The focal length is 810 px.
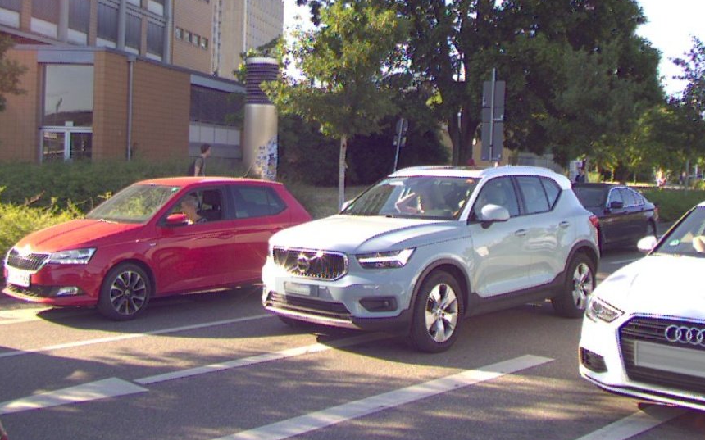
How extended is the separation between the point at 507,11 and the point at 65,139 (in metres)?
18.9

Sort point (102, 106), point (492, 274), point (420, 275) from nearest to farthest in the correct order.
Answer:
point (420, 275)
point (492, 274)
point (102, 106)

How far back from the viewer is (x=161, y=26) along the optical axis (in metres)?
56.8

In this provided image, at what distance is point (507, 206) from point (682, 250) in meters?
1.87

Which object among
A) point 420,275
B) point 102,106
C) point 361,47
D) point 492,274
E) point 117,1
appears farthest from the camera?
point 117,1

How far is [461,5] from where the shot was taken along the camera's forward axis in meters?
32.5

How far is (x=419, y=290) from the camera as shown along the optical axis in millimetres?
7008

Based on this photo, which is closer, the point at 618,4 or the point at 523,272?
the point at 523,272

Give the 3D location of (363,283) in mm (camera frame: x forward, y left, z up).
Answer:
(6937, -79, -517)

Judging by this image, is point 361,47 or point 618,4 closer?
point 361,47

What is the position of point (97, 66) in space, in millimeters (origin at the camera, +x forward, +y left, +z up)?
(26239, 8488, 4900)

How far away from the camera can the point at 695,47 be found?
34.4m

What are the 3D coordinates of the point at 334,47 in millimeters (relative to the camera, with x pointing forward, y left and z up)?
(15506, 343, 3186)

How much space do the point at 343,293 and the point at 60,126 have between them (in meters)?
22.5

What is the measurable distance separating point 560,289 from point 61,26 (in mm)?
40978

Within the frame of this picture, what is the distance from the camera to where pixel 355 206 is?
338 inches

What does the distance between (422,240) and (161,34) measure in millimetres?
53272

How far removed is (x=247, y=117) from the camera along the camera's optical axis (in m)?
22.3

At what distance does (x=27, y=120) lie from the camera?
87.3ft

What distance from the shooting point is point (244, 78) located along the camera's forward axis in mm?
26096

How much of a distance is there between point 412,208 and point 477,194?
640mm

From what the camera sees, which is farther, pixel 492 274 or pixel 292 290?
pixel 492 274

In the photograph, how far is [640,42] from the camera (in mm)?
36420
